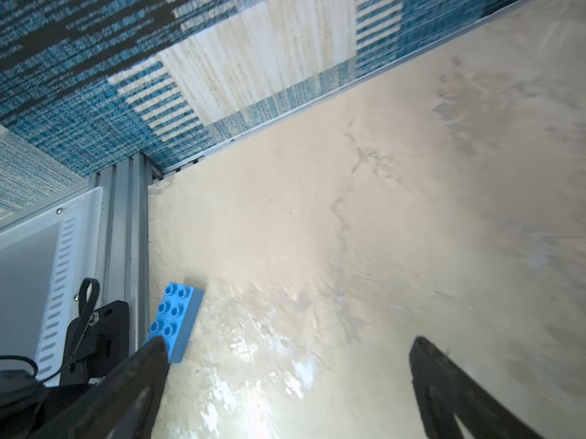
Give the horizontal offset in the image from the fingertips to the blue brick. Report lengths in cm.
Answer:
left 10.0
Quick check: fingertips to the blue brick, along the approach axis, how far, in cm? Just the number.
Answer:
11.1
